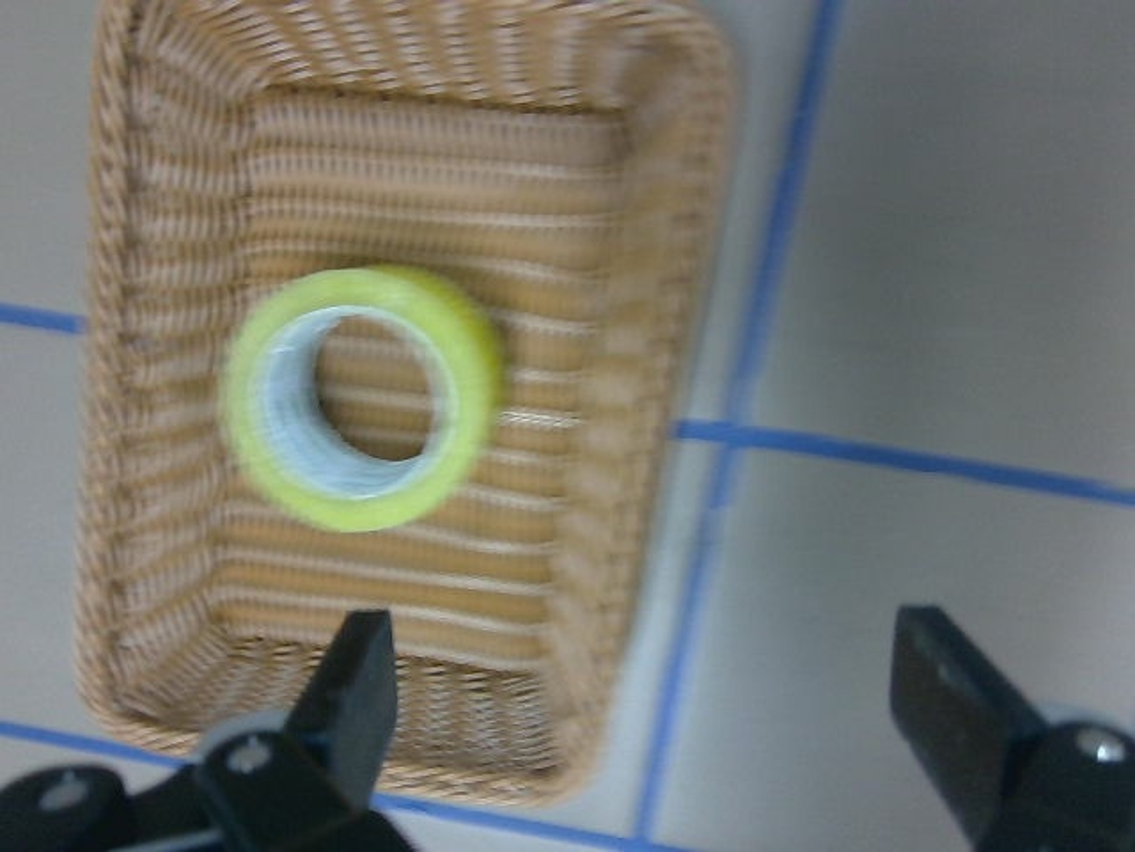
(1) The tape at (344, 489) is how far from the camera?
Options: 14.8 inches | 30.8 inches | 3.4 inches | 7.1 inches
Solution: 14.8 inches
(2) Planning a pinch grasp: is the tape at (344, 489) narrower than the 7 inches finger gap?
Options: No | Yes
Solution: Yes
